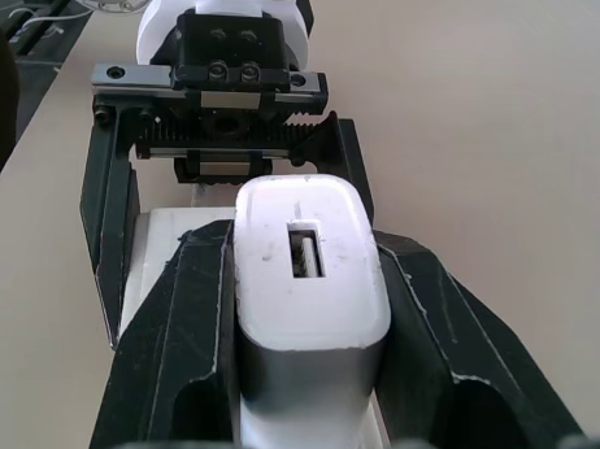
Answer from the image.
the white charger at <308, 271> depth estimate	8.0 centimetres
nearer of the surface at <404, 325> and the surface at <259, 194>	the surface at <404, 325>
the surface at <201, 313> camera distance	6.6 centimetres
